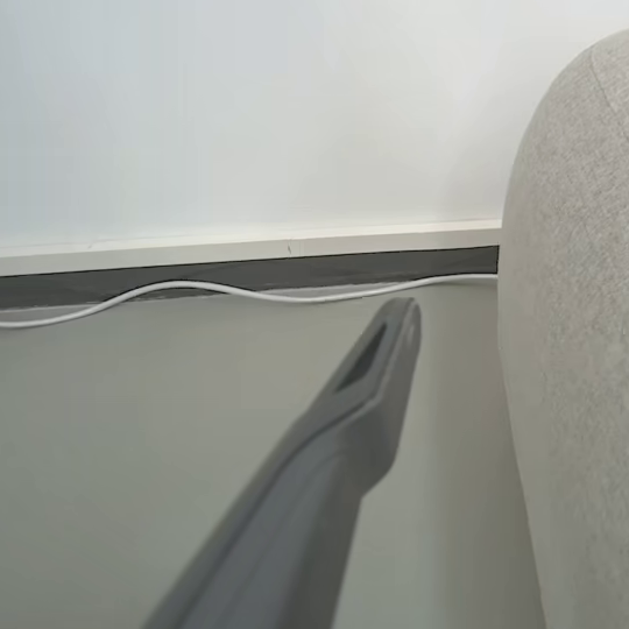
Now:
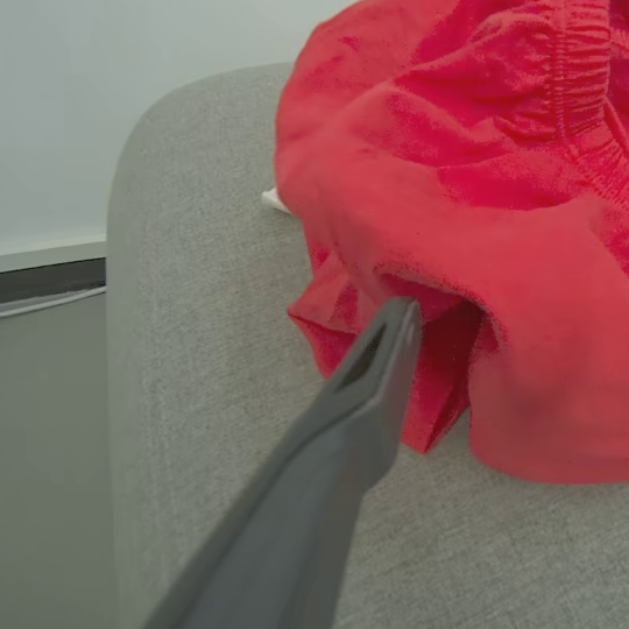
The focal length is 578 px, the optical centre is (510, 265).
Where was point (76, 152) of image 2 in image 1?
[414, 136]
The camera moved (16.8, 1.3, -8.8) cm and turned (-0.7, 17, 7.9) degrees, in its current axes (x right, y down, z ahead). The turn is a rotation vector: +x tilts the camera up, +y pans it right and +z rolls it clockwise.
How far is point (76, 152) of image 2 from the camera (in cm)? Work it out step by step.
In image 1: (414, 136)
Lens distortion: too large to triangulate
Depth by eye ~ 52.2 cm
